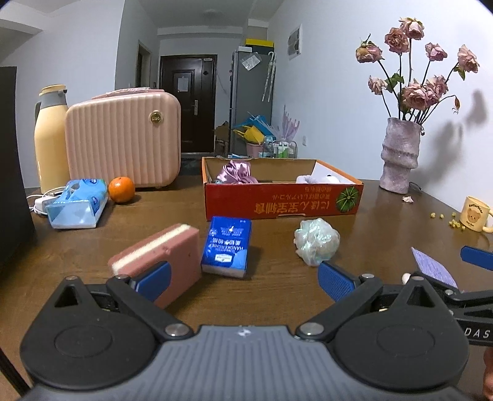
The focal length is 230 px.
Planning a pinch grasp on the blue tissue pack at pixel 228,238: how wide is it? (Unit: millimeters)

52 mm

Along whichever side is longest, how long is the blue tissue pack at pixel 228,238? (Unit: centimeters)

8 cm

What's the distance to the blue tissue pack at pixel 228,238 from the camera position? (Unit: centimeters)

29 cm

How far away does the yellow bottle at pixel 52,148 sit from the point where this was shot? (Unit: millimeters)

444 mm

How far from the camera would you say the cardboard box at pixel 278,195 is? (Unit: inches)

16 in

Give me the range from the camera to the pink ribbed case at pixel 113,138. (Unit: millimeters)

464 mm

